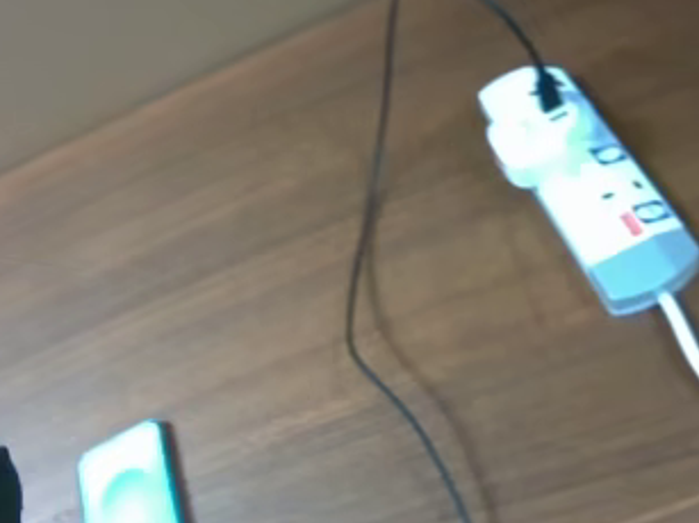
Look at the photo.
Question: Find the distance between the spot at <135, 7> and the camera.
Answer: That's 64.4 centimetres.

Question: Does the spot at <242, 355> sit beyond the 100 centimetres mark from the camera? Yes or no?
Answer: No

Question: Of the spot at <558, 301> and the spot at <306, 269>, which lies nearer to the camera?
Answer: Looks like the spot at <558, 301>.

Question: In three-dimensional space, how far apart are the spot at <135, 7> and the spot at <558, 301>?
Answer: I get 44.1 centimetres.

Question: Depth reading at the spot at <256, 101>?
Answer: 67.4 centimetres, roughly.

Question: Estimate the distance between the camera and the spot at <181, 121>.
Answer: 69.7 centimetres from the camera.

